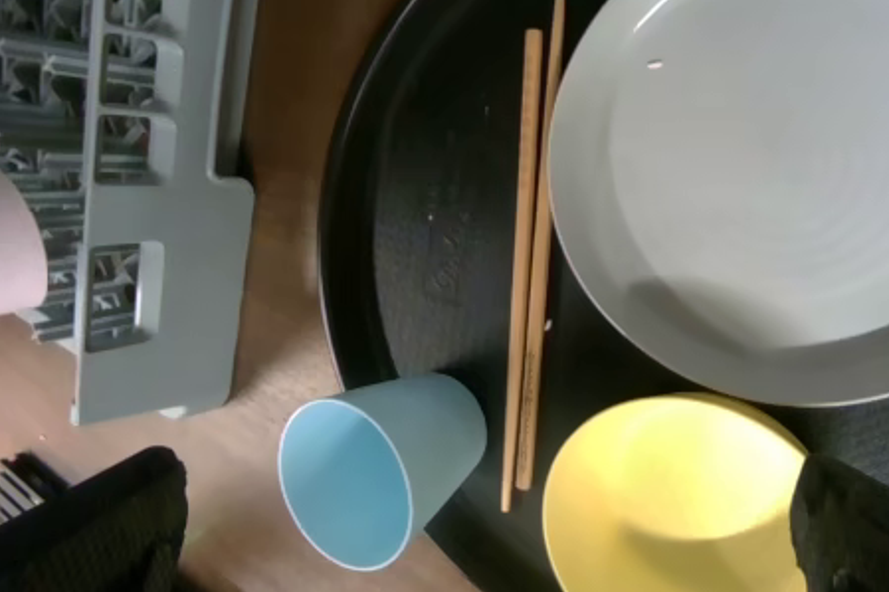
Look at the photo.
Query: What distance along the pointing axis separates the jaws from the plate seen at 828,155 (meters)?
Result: 0.168 m
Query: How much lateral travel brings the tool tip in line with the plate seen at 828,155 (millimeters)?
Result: 131 mm right
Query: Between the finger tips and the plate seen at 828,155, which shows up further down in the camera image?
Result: the finger tips
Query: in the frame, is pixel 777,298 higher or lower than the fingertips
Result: higher
